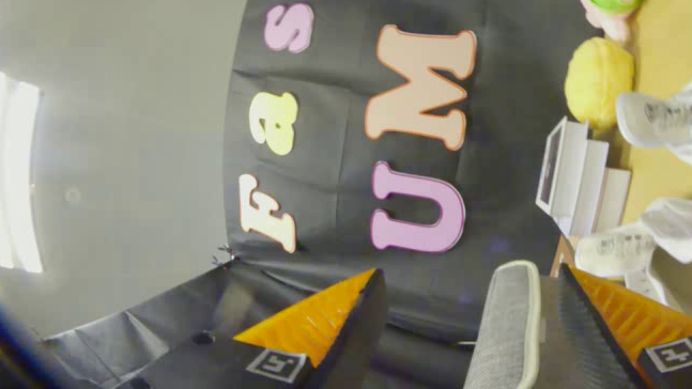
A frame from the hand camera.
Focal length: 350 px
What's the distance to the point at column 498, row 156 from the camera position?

89.3 cm

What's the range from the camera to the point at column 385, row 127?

103.0 cm

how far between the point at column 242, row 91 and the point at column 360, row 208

70.5 cm

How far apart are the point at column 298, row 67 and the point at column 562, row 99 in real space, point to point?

86.4 cm

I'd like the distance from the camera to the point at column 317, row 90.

111.8 cm

